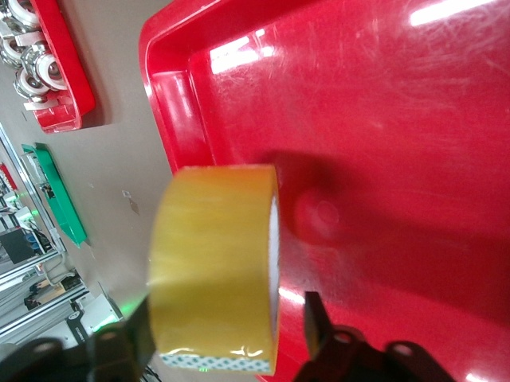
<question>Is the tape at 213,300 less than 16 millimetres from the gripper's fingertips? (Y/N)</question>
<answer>N</answer>
